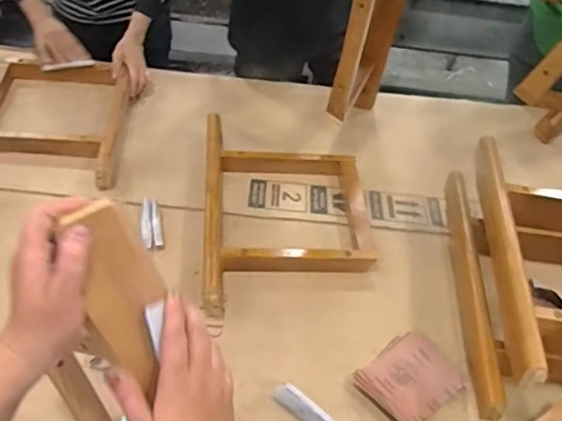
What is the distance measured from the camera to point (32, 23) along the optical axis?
4.429 feet

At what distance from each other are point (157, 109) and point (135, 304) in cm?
96.6

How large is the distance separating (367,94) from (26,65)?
2.795ft

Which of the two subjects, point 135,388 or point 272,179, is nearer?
point 135,388

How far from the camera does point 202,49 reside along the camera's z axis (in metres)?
2.34

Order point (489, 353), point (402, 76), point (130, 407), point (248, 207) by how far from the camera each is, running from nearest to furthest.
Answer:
point (130, 407) < point (489, 353) < point (248, 207) < point (402, 76)

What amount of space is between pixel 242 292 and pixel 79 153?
19.93 inches

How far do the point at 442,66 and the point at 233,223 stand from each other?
198.6 centimetres

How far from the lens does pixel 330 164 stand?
1220 mm

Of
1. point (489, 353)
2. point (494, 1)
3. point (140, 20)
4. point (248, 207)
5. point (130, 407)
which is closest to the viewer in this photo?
point (130, 407)

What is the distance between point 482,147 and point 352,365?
46.9 cm

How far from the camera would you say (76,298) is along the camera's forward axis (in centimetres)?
42.8

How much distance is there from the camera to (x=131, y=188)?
1155mm

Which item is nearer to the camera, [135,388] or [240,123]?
[135,388]

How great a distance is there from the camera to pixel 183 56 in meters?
2.17

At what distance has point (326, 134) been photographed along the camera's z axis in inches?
54.15

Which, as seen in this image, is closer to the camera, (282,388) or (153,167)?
(282,388)

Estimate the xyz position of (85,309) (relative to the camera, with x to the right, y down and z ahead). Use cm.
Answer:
(-15.5, 7.9, 43.7)

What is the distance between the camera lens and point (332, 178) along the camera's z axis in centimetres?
121.3

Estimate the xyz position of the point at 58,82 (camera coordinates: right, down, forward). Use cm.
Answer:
(-55.4, -31.8, 138.5)

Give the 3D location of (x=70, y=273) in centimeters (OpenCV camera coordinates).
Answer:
(-16.1, 4.8, 42.2)

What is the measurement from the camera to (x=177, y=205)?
1142 millimetres

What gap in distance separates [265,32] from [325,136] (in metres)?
0.31
